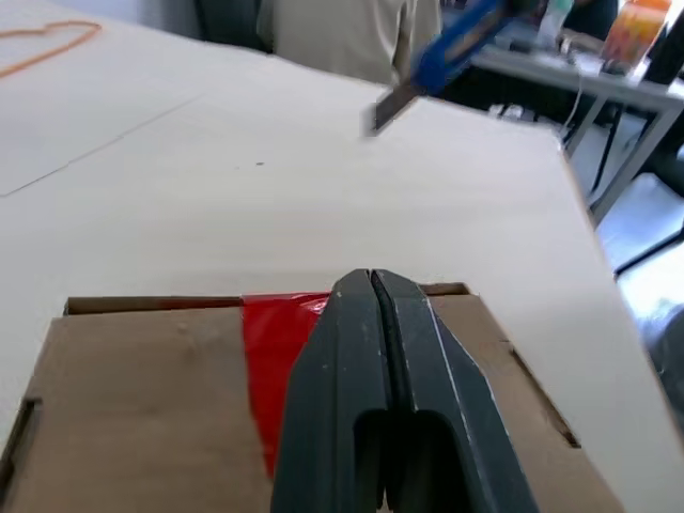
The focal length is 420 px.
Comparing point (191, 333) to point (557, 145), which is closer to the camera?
point (191, 333)

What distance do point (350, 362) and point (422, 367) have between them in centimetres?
1.1

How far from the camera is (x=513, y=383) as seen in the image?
0.482ft

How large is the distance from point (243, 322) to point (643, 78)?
1262 millimetres

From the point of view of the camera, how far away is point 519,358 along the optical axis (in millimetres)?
157

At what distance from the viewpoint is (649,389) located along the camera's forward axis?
247mm

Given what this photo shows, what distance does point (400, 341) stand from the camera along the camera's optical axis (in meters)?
0.07

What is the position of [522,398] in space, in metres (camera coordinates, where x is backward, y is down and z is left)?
(-0.140, 0.047, -0.061)

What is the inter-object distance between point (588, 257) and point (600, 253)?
1.8 centimetres

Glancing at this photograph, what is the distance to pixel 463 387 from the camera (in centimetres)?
6.1

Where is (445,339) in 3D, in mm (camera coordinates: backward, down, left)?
(-69, 13, -17)

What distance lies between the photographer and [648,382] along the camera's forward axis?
25.2 centimetres

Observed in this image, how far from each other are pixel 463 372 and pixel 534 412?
90 millimetres

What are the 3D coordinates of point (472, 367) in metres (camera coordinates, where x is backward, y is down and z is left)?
(-0.066, 0.017, -0.021)

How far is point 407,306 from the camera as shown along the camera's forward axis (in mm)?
74

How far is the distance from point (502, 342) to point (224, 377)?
10.5 centimetres

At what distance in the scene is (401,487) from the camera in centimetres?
6.3

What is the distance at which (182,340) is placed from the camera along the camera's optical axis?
4.64 inches
